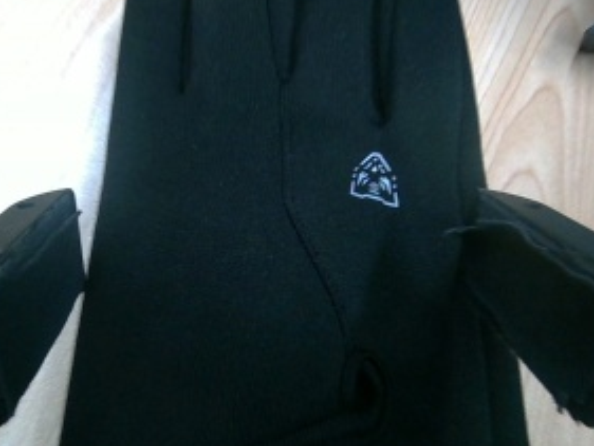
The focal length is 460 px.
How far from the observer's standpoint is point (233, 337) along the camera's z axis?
0.329ft

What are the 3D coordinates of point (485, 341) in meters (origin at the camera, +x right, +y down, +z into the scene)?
(0.043, 0.027, 0.112)

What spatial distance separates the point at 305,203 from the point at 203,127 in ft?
0.12

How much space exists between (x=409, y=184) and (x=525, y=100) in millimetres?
70

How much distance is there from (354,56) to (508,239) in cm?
8.2

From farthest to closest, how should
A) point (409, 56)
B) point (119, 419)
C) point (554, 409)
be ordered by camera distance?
point (409, 56)
point (554, 409)
point (119, 419)

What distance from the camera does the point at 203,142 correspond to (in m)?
0.12

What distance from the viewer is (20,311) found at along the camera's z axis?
2.70 inches

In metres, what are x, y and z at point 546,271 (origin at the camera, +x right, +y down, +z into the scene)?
(0.041, 0.008, 0.081)

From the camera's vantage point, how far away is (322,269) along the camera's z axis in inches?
4.44

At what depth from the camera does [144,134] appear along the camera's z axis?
119 millimetres

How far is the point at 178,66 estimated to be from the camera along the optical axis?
134 millimetres

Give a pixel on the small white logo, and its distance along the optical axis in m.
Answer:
[373, 178], 0.128 m

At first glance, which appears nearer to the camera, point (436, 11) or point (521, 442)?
point (521, 442)

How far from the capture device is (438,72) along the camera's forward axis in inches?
5.94

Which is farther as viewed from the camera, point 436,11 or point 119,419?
point 436,11

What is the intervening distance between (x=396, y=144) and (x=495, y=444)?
0.08 metres

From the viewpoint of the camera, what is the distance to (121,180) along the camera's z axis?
111 mm
